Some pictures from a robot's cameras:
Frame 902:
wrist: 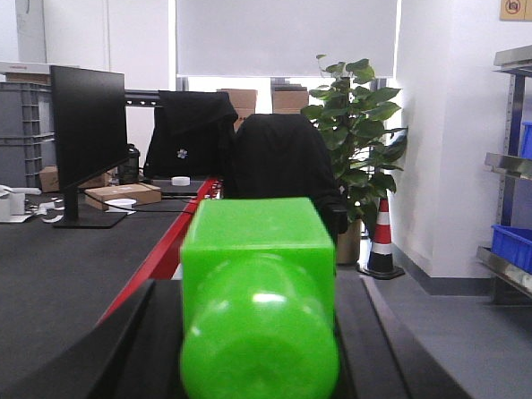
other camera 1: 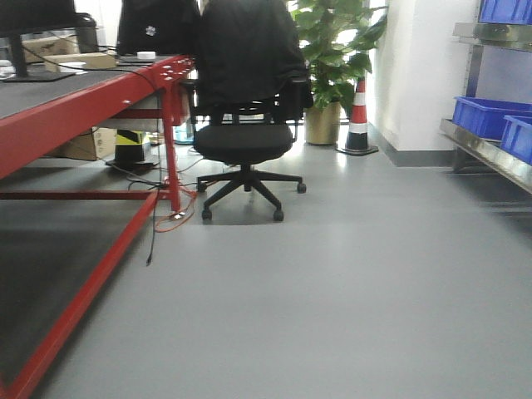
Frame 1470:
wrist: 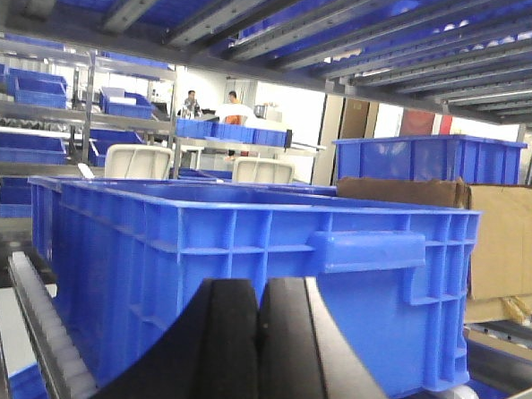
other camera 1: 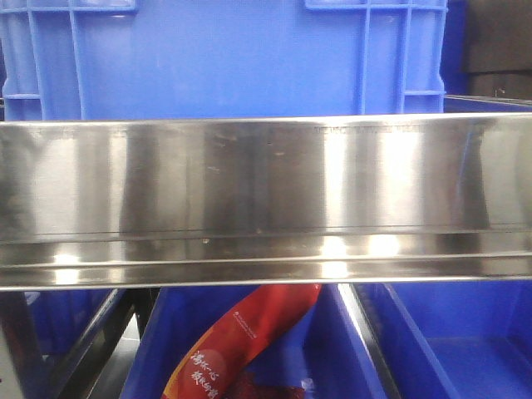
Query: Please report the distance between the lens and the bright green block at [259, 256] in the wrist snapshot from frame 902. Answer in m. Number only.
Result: 0.09
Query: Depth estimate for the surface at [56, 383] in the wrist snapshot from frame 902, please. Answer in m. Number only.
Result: 0.07
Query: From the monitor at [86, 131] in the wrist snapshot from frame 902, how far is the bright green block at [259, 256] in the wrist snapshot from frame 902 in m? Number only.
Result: 1.26
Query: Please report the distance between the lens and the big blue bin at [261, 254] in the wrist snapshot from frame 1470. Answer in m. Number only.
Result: 0.29
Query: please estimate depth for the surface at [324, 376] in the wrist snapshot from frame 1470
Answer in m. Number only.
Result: 0.08
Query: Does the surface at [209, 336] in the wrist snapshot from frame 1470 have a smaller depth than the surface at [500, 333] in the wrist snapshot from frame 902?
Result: Yep.
